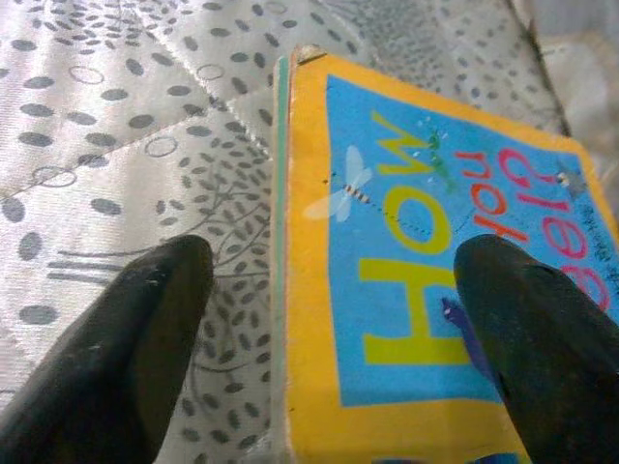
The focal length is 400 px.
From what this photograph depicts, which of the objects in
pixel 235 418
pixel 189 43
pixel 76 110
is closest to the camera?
pixel 235 418

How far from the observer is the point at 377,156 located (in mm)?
137

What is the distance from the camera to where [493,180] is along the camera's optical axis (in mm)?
158

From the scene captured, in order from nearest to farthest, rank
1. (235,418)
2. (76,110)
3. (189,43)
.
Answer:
(235,418) < (76,110) < (189,43)

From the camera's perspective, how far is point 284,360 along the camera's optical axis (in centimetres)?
9.7

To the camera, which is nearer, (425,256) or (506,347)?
(506,347)

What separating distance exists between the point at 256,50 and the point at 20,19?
7.9 cm

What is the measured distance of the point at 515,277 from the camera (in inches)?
2.90

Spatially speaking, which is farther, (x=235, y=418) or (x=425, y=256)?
(x=425, y=256)

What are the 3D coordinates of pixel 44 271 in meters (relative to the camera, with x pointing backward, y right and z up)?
(-0.099, -0.068, -0.010)

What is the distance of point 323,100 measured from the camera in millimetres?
142

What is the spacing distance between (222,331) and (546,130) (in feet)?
0.624

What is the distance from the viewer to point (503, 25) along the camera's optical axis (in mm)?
239

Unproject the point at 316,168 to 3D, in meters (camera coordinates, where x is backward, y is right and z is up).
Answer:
(-0.126, 0.001, 0.020)

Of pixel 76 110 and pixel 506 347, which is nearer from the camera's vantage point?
pixel 506 347

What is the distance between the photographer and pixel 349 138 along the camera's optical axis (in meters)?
0.136

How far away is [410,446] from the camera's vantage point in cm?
9.3

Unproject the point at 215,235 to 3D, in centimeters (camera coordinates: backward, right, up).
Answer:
(-11.7, -2.9, -0.1)

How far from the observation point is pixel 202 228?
0.117 m

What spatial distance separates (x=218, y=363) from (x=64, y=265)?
4.7cm

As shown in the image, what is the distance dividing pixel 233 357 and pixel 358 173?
6.9 cm

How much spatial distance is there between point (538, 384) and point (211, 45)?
0.150 m

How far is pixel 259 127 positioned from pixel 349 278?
65mm
